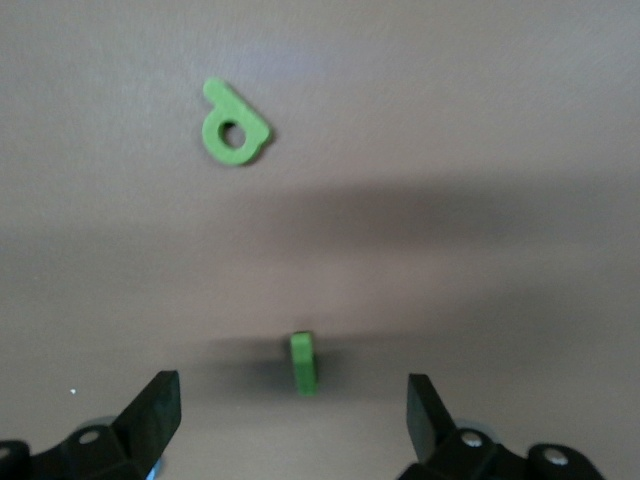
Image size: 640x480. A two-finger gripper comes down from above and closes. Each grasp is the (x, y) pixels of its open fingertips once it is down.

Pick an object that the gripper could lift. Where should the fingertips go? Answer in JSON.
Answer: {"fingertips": [[272, 365], [337, 359]]}

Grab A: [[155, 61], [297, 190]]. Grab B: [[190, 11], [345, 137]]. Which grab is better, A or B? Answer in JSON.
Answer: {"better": "A", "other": "misses"}

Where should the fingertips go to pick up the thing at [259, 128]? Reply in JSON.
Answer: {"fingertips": [[194, 166], [265, 84]]}

